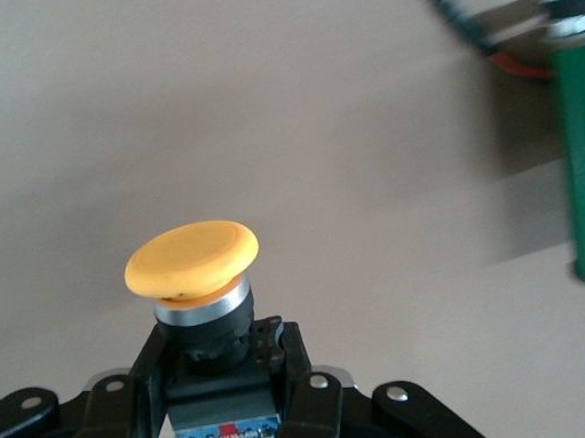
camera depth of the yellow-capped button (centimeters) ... 12.0
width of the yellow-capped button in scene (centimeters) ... 3.8
